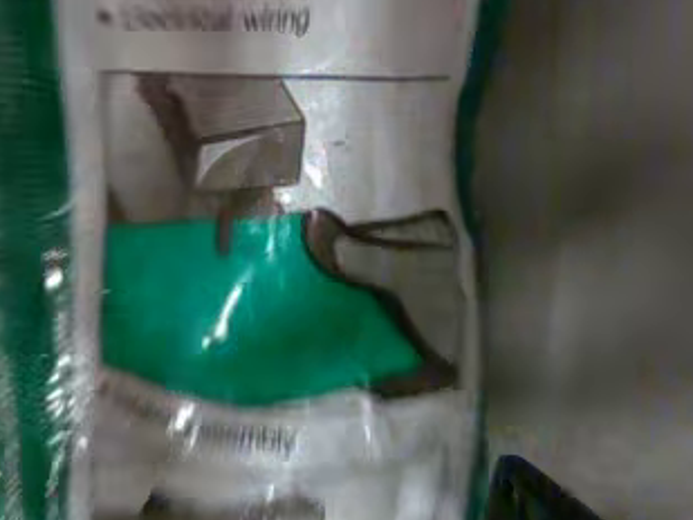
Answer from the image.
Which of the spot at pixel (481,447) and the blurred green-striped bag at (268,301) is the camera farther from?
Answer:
The spot at pixel (481,447).
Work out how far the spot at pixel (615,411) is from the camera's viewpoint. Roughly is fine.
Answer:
11 cm.
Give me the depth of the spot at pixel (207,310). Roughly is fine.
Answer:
9 cm.
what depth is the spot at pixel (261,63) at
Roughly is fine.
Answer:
9 cm.
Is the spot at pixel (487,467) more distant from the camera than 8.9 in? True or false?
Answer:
False.
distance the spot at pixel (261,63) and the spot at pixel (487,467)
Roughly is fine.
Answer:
7 cm.
